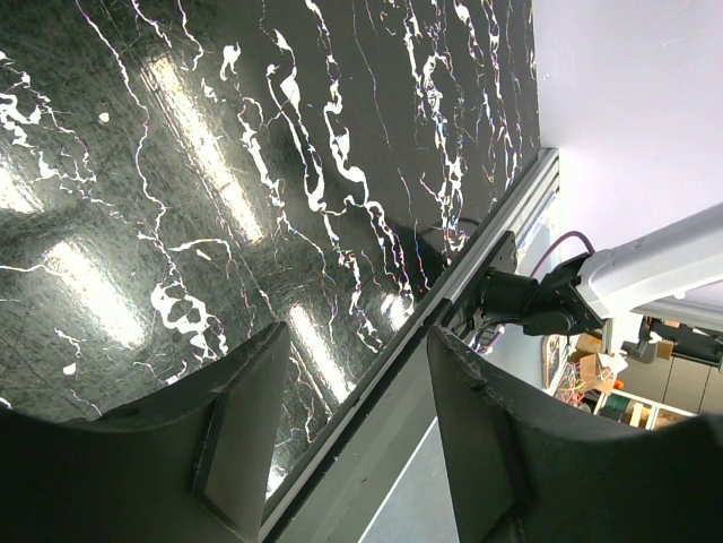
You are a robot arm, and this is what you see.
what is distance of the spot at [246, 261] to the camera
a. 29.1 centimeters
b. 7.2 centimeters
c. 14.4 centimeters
a

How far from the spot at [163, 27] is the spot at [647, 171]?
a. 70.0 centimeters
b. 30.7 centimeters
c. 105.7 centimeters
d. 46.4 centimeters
a

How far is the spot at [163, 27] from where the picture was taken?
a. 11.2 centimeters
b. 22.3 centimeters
b

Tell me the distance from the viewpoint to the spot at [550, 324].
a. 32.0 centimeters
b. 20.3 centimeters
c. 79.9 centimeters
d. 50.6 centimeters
d

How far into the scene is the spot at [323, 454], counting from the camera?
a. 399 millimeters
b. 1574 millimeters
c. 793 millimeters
a

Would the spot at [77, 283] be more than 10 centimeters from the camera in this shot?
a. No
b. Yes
b

